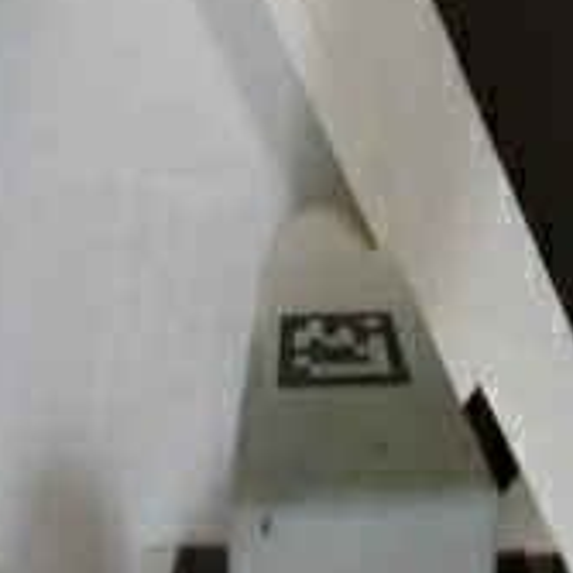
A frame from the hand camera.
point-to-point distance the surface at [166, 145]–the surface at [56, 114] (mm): 29
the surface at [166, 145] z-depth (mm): 147
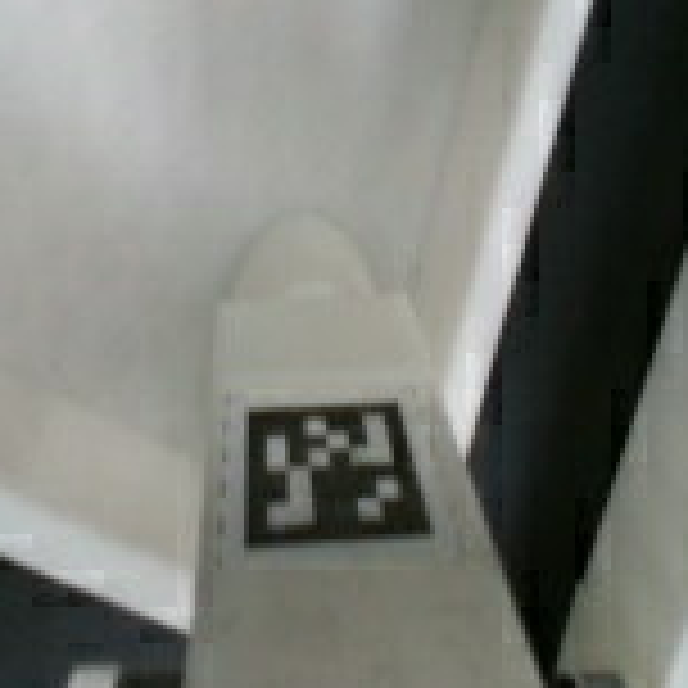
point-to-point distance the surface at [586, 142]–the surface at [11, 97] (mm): 112
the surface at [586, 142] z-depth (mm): 148
